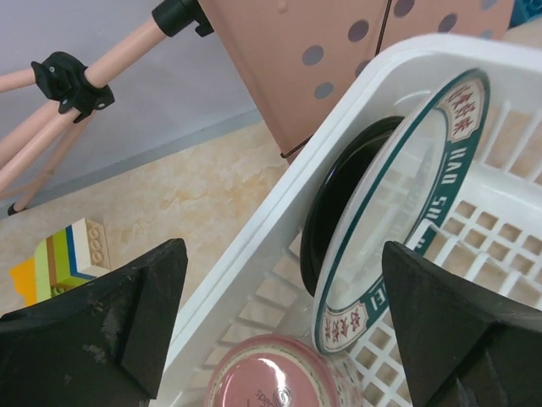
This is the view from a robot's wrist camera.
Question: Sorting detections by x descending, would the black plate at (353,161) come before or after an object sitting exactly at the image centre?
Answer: before

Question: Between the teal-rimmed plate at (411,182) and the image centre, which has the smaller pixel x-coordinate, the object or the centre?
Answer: the centre

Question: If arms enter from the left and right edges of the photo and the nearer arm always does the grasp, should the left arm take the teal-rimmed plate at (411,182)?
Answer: no

